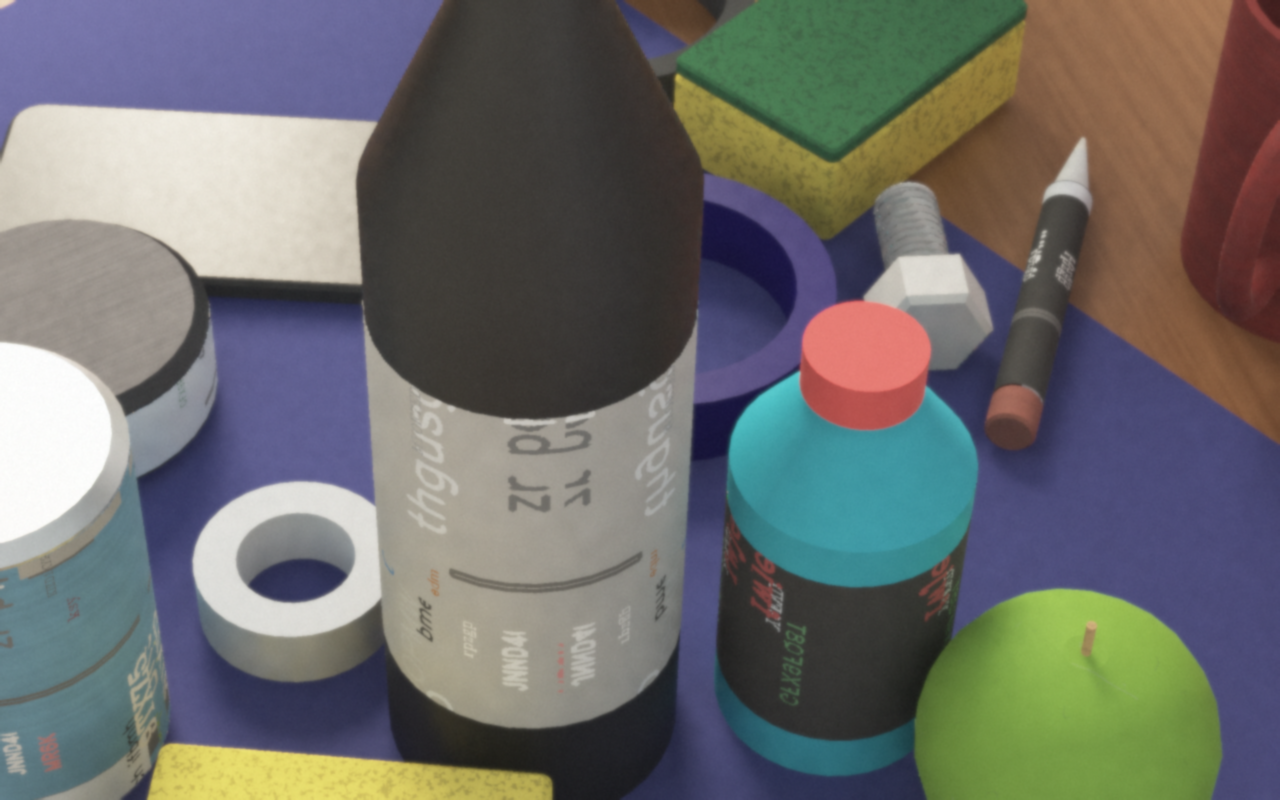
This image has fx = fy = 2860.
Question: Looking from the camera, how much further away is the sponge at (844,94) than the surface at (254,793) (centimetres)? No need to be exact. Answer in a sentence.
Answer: The depth of the sponge at (844,94) minus the depth of the surface at (254,793) comes out to 19cm.

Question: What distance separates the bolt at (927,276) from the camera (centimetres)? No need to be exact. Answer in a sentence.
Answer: The bolt at (927,276) has a depth from the camera of 83cm.

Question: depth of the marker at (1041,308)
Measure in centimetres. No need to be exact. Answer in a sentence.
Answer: Looking through the camera, the marker at (1041,308) is about 84cm away.

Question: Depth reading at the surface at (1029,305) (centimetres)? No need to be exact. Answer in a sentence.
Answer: The distance from the camera to the surface at (1029,305) is 85cm.

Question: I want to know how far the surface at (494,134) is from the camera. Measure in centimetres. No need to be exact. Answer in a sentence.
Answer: The camera sees the surface at (494,134) at a depth of 58cm.

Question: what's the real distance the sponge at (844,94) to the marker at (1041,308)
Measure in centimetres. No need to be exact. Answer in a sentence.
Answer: The Euclidean distance from the sponge at (844,94) to the marker at (1041,308) measures 9cm.

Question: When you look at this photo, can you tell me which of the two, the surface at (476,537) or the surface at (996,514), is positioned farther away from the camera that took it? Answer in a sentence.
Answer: For the surface at (476,537) versus the surface at (996,514), the deeper object is the surface at (996,514).

